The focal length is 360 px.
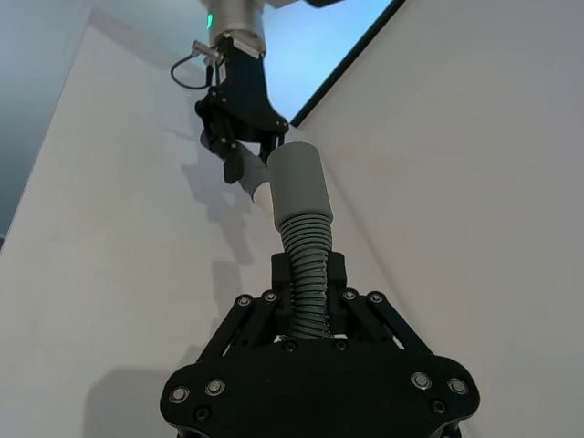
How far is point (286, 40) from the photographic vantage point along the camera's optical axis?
0.836 metres

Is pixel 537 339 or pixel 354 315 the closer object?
pixel 354 315

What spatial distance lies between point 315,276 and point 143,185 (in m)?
0.258

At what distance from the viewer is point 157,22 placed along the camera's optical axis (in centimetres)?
66.8

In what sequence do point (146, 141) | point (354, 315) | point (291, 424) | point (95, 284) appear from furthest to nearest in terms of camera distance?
point (146, 141), point (95, 284), point (354, 315), point (291, 424)

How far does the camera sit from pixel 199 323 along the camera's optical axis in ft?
0.921

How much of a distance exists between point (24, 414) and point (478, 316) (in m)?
0.495

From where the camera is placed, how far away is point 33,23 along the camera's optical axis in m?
0.632

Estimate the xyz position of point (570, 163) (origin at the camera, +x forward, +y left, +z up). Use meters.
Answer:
(0.467, -0.365, 0.073)

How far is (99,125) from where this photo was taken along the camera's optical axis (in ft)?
1.251

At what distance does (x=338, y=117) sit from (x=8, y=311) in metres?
0.770

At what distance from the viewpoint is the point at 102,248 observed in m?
0.278

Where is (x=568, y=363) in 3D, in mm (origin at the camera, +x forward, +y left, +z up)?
(404, -312, -165)

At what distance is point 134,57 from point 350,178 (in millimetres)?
454

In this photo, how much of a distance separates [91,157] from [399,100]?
1.954 feet

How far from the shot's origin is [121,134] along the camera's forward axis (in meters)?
0.393

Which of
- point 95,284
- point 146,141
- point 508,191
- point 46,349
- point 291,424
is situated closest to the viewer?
point 291,424

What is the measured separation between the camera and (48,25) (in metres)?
0.639

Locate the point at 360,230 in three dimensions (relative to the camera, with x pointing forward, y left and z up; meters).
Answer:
(0.697, -0.130, -0.022)

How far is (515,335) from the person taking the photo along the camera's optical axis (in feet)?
1.469

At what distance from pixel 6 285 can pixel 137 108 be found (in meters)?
0.297

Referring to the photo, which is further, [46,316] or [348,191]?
[348,191]

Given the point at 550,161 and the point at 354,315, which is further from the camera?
the point at 550,161
